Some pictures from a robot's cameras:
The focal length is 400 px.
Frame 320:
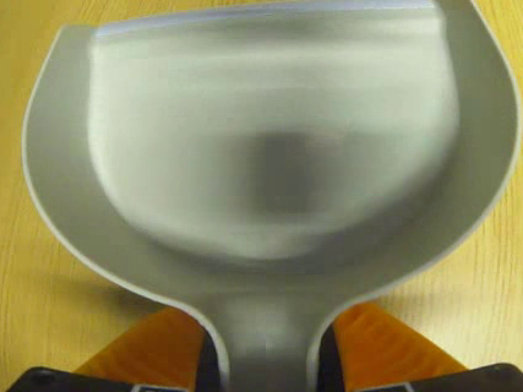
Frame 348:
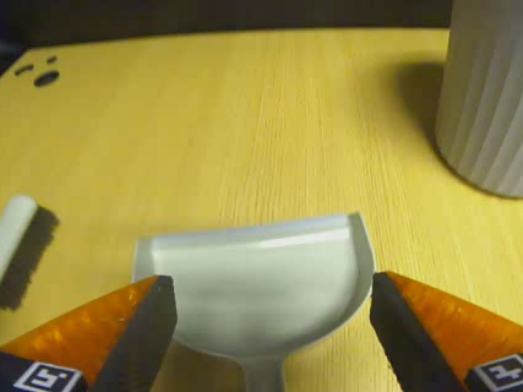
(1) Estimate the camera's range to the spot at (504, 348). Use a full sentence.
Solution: Looking through the camera, the spot at (504, 348) is about 8.6 cm away.
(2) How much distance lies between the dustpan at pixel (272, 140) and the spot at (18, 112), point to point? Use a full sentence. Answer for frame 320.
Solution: The distance from the dustpan at pixel (272, 140) to the spot at (18, 112) is 16.5 cm.
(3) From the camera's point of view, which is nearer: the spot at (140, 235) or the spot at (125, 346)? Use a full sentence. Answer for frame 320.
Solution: In the comparison between the spot at (140, 235) and the spot at (125, 346), the closer to the camera is the spot at (125, 346).
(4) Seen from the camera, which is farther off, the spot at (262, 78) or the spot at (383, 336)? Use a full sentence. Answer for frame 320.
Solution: When the spot at (262, 78) and the spot at (383, 336) are compared by camera distance, the farther is the spot at (262, 78).
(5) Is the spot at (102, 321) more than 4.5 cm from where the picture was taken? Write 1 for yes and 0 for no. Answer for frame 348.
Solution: 1
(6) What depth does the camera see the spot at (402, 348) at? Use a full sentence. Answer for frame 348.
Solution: The photo places the spot at (402, 348) at a depth of 11.0 cm.
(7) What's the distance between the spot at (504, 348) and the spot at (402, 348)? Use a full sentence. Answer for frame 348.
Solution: From the spot at (504, 348) to the spot at (402, 348) it is 3.3 cm.
